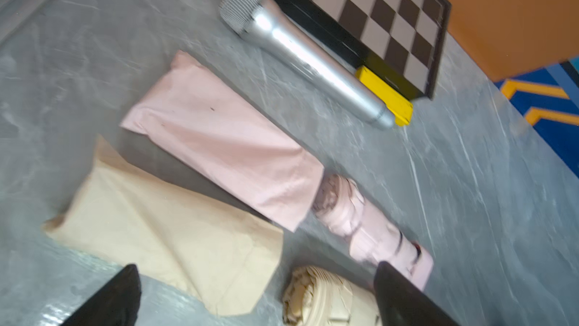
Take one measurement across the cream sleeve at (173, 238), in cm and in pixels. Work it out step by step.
Real size ~ 16.3 cm
Opposite edges: (78, 190), (266, 285)
Apparent size = sqrt((266 - 78)**2 + (285 - 190)**2) = 211 px
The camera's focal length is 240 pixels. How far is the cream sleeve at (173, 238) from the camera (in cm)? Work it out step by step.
Distance from the camera = focal length * real size / apparent size = 240 * 16.3 / 211 = 18.5 cm
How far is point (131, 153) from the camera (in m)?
0.215
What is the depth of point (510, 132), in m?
0.437
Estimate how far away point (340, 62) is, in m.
0.311
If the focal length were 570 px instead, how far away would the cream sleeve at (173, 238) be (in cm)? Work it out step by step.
Distance from the camera = focal length * real size / apparent size = 570 * 16.3 / 211 = 44.0 cm
